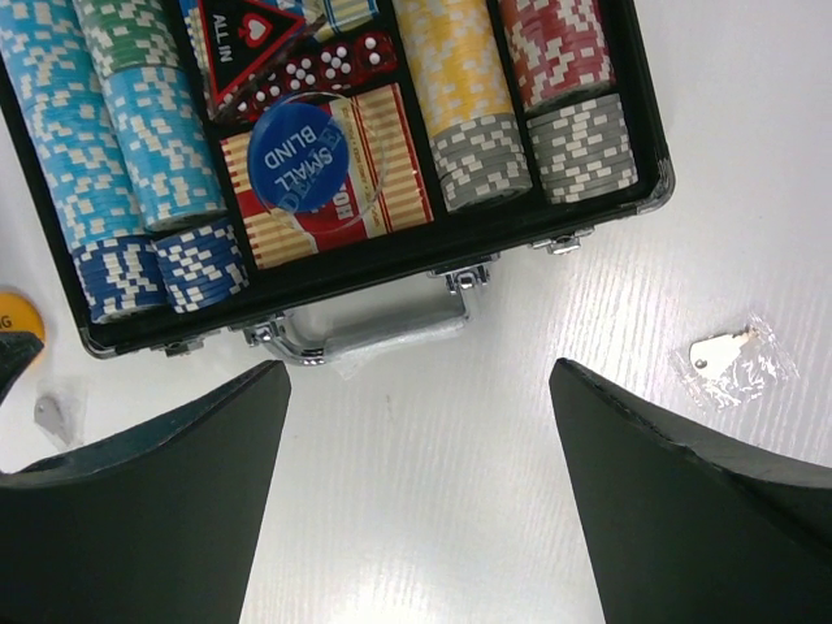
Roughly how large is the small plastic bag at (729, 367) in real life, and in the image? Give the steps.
Actual size ≈ 4.9 cm
Edge pixels: (687, 389), (779, 343)
Apparent size = √((779 - 687)² + (389 - 343)²) = 103 px
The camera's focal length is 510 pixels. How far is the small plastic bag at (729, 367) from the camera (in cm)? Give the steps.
Distance from the camera = focal length · actual size / apparent size = 510 · 4.9 / 103 = 24.3 cm
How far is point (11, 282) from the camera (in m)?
0.300
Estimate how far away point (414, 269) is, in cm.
23.3
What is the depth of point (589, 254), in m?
0.255
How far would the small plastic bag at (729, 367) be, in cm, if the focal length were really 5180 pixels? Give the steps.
Distance from the camera = focal length · actual size / apparent size = 5180 · 4.9 / 103 = 246.4 cm
